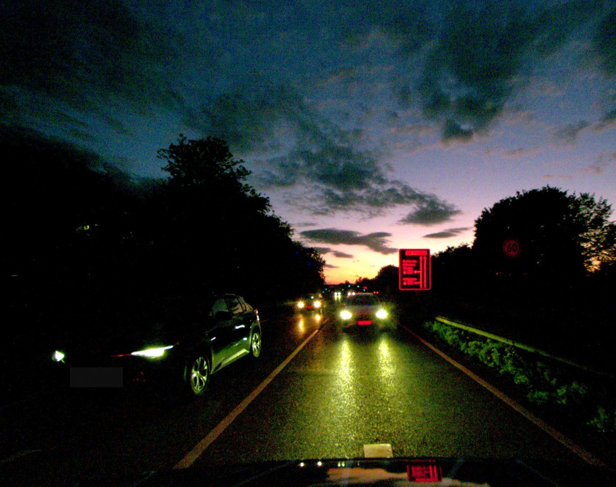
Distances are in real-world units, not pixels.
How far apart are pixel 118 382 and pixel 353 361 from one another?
483 centimetres

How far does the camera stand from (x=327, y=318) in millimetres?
19498

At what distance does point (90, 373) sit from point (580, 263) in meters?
33.8

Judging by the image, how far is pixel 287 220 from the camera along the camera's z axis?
64357 mm

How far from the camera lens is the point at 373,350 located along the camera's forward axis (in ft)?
28.5

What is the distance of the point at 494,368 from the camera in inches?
204

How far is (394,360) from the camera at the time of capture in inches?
289

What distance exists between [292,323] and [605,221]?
2823 centimetres

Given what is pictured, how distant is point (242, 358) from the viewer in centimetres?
691

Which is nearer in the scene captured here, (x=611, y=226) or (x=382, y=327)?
(x=382, y=327)

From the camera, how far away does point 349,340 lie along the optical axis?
10.7 m

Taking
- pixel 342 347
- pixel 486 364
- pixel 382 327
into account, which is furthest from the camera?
pixel 382 327

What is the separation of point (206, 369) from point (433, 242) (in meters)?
22.9

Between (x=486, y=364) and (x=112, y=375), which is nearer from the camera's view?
(x=112, y=375)

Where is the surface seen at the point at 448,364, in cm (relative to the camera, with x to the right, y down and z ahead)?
(310, 261, 659)

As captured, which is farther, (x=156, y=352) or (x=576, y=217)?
(x=576, y=217)

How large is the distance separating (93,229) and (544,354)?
5312cm

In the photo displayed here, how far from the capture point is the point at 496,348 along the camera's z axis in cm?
650

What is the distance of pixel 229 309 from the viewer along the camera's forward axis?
7.07 meters

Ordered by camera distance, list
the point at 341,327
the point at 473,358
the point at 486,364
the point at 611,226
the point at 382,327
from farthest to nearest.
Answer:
the point at 611,226 > the point at 341,327 > the point at 382,327 > the point at 473,358 > the point at 486,364

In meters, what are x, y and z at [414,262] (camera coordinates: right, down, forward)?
(8.52, 1.42, 25.36)

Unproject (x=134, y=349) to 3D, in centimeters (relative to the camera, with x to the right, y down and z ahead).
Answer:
(-237, 147, 472)

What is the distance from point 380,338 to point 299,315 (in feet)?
41.7
